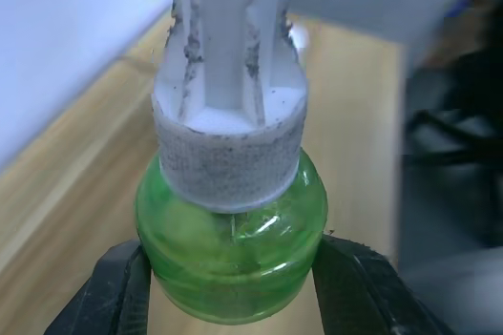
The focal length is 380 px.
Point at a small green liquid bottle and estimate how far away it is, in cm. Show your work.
Position in the image: (230, 268)
Endpoints: (142, 242), (321, 235)
Size in the image = √((321 − 142)² + (242 − 235)²) = 179 px
Physical size ≈ 3.9 cm
Distance = focal length × physical size / size in the image = 380 × 3.9 / 179 = 8.3 cm
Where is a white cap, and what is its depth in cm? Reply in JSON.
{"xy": [230, 95], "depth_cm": 5.6}
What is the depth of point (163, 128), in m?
0.062
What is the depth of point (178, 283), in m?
0.084
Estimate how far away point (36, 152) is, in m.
0.303
